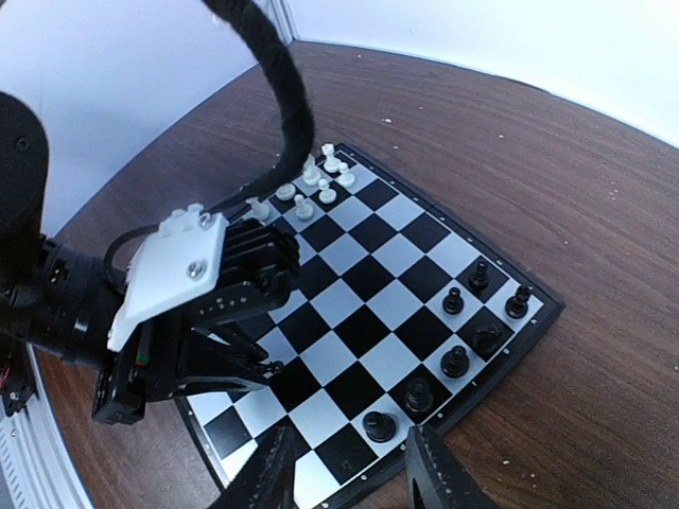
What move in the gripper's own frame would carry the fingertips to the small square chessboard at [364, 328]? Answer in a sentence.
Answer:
The hand-frame displacement from the fingertips to the small square chessboard at [364, 328] is 1.2 centimeters to the right, 6.7 centimeters down and 15.2 centimeters forward.
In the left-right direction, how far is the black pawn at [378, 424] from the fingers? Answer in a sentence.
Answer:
The off-center distance of the black pawn at [378, 424] from the gripper centerline is 1.9 centimeters to the right.
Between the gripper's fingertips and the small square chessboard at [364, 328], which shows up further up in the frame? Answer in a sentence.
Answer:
In the frame, the small square chessboard at [364, 328] appears further up.
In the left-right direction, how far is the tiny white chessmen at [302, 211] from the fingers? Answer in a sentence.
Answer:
The off-center distance of the tiny white chessmen at [302, 211] from the gripper centerline is 4.1 centimeters to the left.
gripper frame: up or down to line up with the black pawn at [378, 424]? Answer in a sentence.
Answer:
For pointing at the black pawn at [378, 424], the required vertical shift in the gripper's frame is down.
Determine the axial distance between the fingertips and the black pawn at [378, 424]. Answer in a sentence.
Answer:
Along the gripper's pointing direction, the black pawn at [378, 424] lies ahead of the fingertips by 8.2 centimeters.
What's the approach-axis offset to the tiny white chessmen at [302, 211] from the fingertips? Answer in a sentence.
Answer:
The remaining forward travel before the fingers are even with the tiny white chessmen at [302, 211] is 25.7 centimeters.
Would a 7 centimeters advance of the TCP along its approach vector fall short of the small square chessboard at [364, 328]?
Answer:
Yes.
